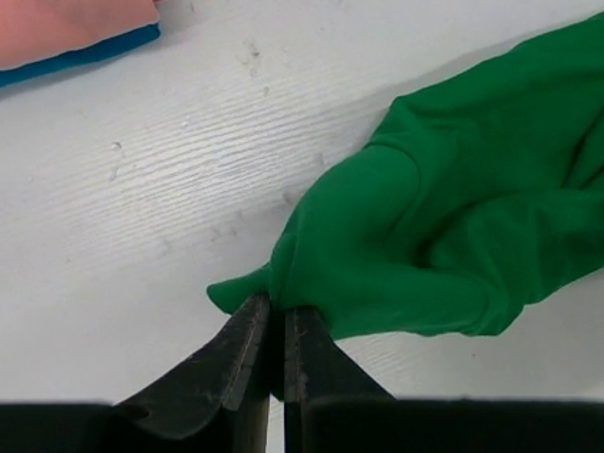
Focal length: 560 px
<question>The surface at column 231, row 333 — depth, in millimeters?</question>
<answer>113 mm, roughly.</answer>
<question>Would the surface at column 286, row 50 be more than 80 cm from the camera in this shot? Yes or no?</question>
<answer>No</answer>
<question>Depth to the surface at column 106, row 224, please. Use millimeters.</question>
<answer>328 mm or so.</answer>
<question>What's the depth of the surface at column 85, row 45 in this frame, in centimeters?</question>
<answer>28.2 cm, roughly.</answer>
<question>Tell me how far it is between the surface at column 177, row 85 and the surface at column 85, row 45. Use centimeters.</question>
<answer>My estimate is 5.9 cm.</answer>
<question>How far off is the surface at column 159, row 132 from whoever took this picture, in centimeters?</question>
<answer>It's roughly 32.8 cm from the lens.</answer>
